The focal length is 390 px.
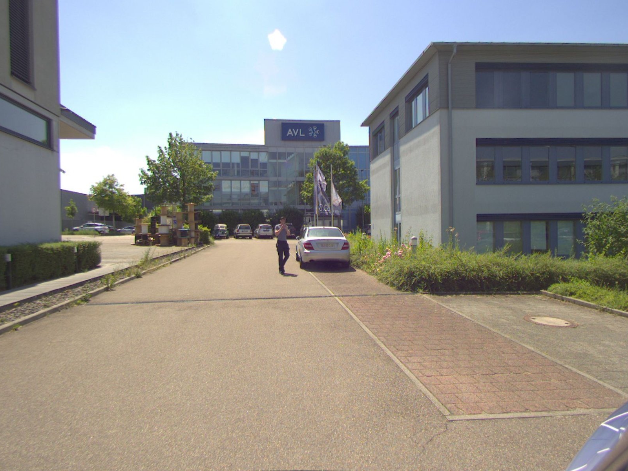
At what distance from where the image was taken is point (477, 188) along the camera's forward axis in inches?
675

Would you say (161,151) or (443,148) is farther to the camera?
(161,151)

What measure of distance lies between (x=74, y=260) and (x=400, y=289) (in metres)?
9.00

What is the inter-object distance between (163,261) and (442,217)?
11807mm

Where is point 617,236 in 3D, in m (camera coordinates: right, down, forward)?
(8.85, 0.01, 11.68)

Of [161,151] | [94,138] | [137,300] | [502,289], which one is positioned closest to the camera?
[137,300]

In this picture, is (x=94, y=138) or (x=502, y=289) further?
(x=94, y=138)

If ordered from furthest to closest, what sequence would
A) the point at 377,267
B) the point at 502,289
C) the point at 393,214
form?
the point at 393,214
the point at 377,267
the point at 502,289

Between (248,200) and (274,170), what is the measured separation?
6728 millimetres

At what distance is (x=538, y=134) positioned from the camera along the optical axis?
56.8 ft

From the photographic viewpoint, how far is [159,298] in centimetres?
809

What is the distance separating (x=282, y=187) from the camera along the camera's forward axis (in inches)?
2003

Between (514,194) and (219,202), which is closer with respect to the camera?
(514,194)

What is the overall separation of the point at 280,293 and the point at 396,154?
17709mm

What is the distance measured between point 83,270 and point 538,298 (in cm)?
1178

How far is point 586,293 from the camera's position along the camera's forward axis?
8.00 meters

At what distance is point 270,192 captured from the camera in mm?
50716

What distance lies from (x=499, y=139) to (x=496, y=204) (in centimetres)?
269

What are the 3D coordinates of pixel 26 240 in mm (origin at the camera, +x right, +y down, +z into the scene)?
(-7790, 139, 10311)

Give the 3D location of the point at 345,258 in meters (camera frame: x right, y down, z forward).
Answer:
(1.03, 0.75, 13.03)

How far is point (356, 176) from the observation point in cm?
4398

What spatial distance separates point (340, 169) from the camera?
4289cm

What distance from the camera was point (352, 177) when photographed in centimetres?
4254
